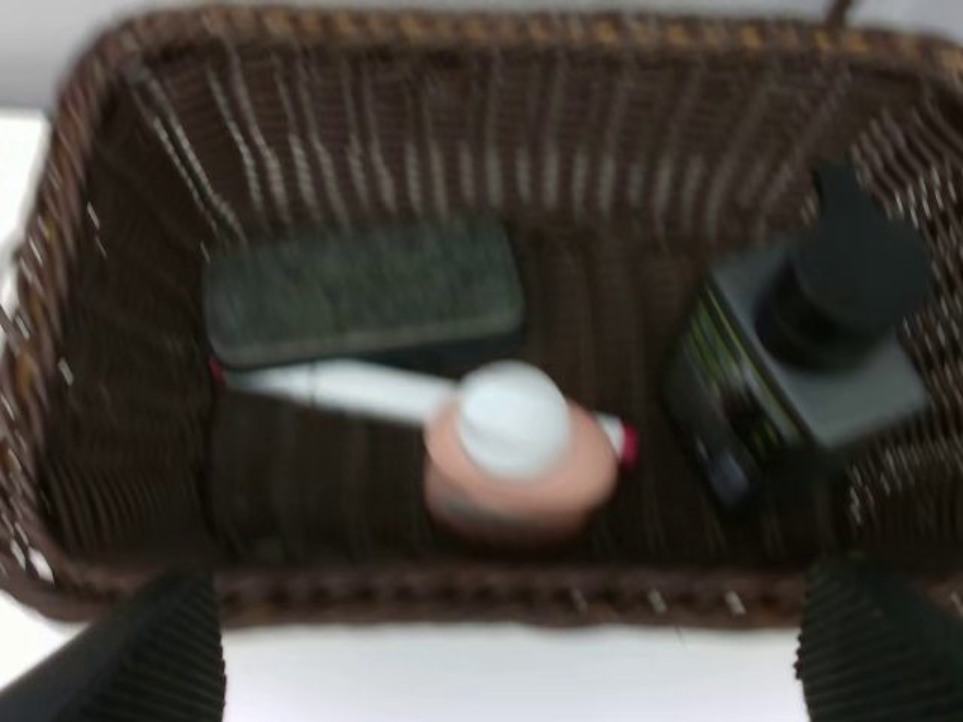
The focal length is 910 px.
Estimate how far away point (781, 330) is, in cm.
26.3
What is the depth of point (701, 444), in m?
0.343
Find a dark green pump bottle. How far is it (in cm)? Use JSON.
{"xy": [798, 354], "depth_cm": 26.5}
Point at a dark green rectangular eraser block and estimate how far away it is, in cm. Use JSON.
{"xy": [363, 291], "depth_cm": 37.1}
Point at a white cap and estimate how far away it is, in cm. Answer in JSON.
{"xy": [515, 453], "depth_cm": 31.2}
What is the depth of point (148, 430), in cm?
32.8
